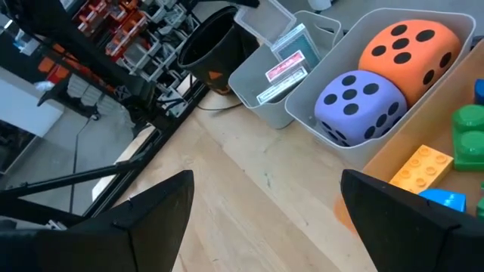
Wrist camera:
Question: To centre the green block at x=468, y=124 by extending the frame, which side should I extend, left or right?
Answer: Right.

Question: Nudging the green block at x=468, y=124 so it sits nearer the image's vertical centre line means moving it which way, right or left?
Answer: Left.

